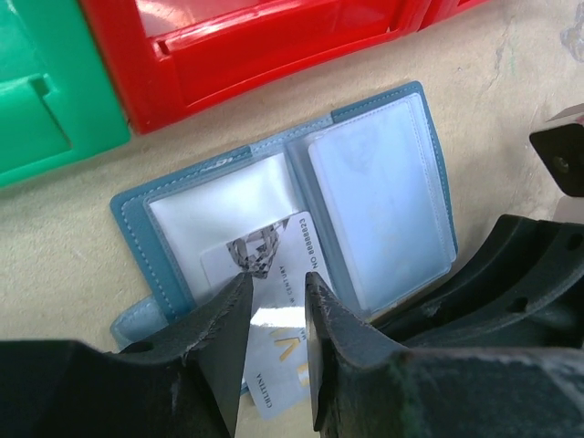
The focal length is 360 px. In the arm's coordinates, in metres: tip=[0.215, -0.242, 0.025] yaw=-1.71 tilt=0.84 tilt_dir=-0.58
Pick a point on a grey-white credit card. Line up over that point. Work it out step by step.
Grey-white credit card: at (283, 251)
Spot straight below the gripper: (269, 277)
Offset right in the image ≈ 0.007 m
Offset up in the image ≈ 0.011 m
Image right, in the arm's axes = (cos(yaw), sin(yaw)) = (cos(-1.71), sin(-1.71)) = (-0.139, -0.990)
Image up, in the arm's axes = (-sin(yaw), cos(yaw)) = (0.990, -0.139)
Move = offset right × image right + offset up × image up = 0.007 × (-0.139, -0.990) + 0.011 × (0.990, -0.139) = (0.010, -0.008) m
Target = tip + move = (0.215, -0.242) + (0.010, -0.008) = (0.225, -0.250) m
Length of the move = √(0.010² + (-0.008)²) = 0.013 m
Lined up before moving (within 0.02 m)? 0.013 < 0.02, so yes
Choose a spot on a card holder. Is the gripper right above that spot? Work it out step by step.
Card holder: at (361, 166)
Spot straight below the gripper: (269, 277)
Offset right in the image ≈ 0.043 m
Offset up in the image ≈ 0.048 m
Image right, in the arm's axes = (cos(yaw), sin(yaw)) = (cos(-1.71), sin(-1.71)) = (-0.139, -0.990)
Image up, in the arm's axes = (-sin(yaw), cos(yaw)) = (0.990, -0.139)
Move = offset right × image right + offset up × image up = 0.043 × (-0.139, -0.990) + 0.048 × (0.990, -0.139) = (0.042, -0.049) m
Target = tip + move = (0.215, -0.242) + (0.042, -0.049) = (0.257, -0.291) m
Length of the move = √(0.042² + (-0.049)²) = 0.065 m
Lined up (within 0.02 m)? 0.065 ≥ 0.02, so no
